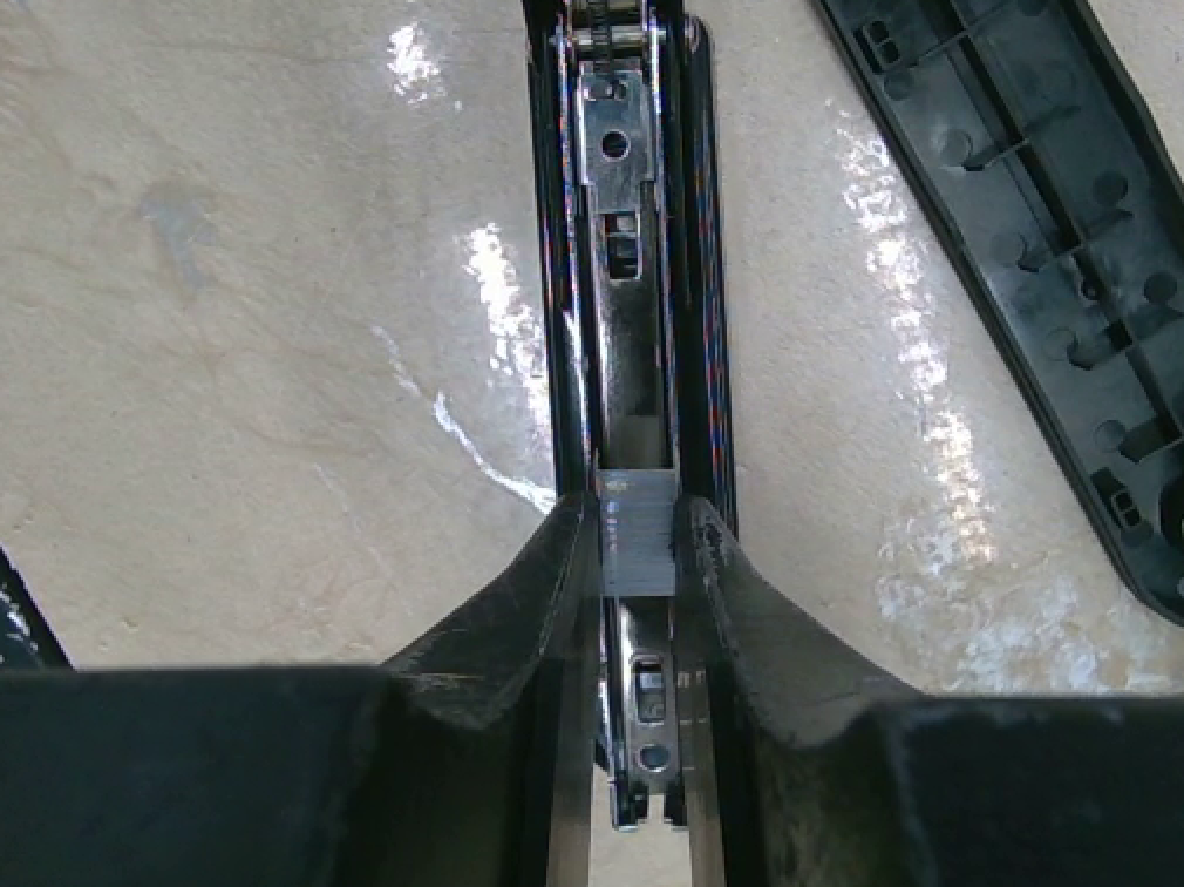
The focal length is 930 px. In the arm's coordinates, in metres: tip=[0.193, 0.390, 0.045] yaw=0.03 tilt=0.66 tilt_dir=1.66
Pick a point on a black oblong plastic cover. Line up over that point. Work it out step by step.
Black oblong plastic cover: at (1011, 111)
Spot straight below the gripper: (639, 512)
Gap right in the picture ≈ 0.064 m
Gap up in the picture ≈ 0.065 m
Picture right, in the arm's axes = (cos(yaw), sin(yaw)) = (cos(0.03), sin(0.03)) = (1.000, 0.030)
Picture up, in the arm's axes = (-sin(yaw), cos(yaw)) = (-0.030, 1.000)
Move = gap right × picture right + gap up × picture up = 0.064 × (1.000, 0.030) + 0.065 × (-0.030, 1.000) = (0.062, 0.067) m
New position = tip + move = (0.193, 0.390) + (0.062, 0.067) = (0.255, 0.457) m
Length of the move = √(0.062² + 0.067²) = 0.091 m
Lined up already (within 0.02 m)? 0.091 ≥ 0.02, so no
